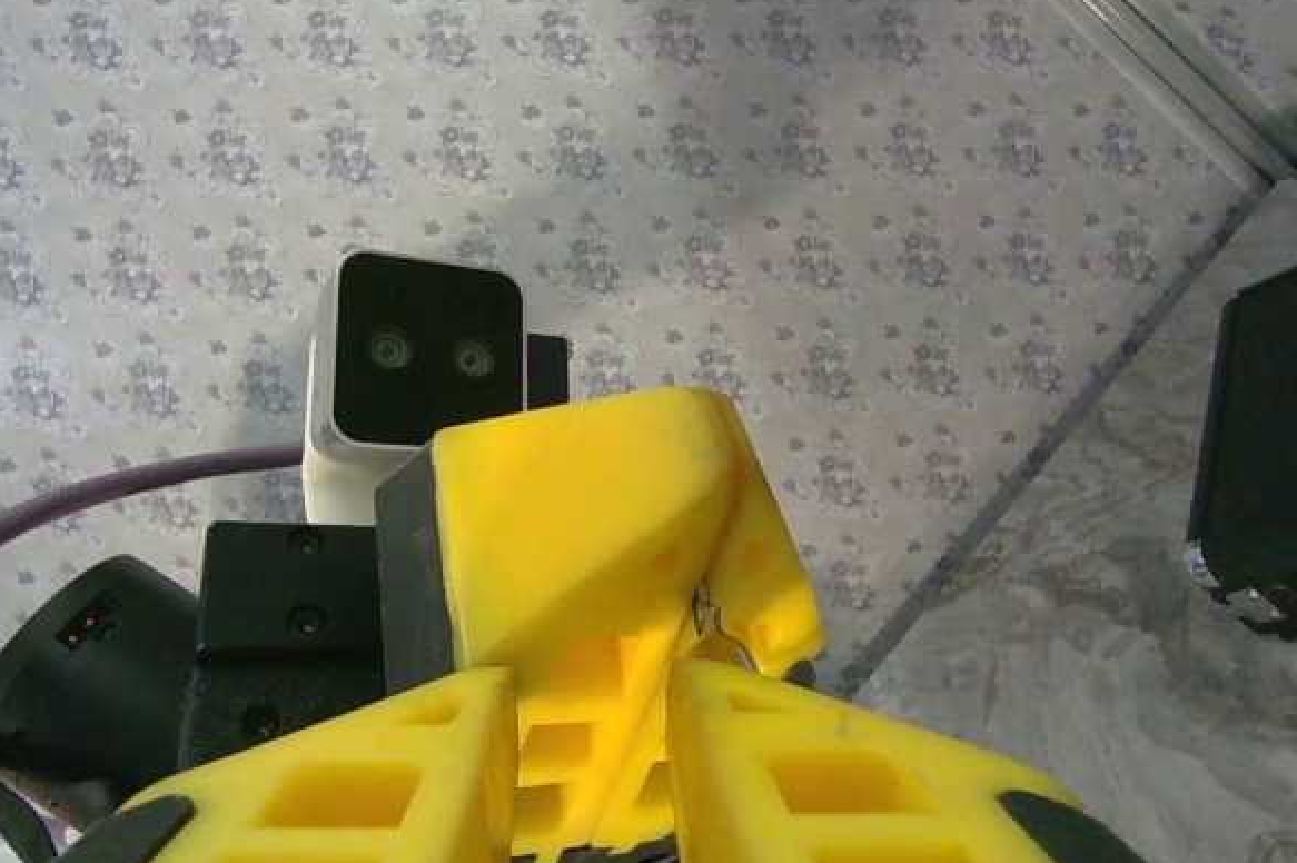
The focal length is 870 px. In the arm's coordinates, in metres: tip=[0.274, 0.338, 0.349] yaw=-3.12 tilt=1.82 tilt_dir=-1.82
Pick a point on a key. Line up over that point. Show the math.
Key: pixel (710, 612)
Going straight down, the gripper lands at: (597, 705)
Gap right in the picture ≈ 0.014 m
Gap up in the picture ≈ 0.009 m
Picture right, in the arm's axes = (cos(yaw), sin(yaw)) = (cos(-3.12), sin(-3.12)) = (-1.000, -0.022)
Picture up, in the arm's axes = (-sin(yaw), cos(yaw)) = (0.022, -1.000)
Move = gap right × picture right + gap up × picture up = 0.014 × (-1.000, -0.022) + 0.009 × (0.022, -1.000) = (-0.014, -0.009) m
Goal = tip + move = (0.274, 0.338) + (-0.014, -0.009) = (0.260, 0.329) m
Distance to move = √((-0.014)² + (-0.009)²) = 0.017 m
Lined up before moving (within 0.02 m)? 0.017 < 0.02, so yes
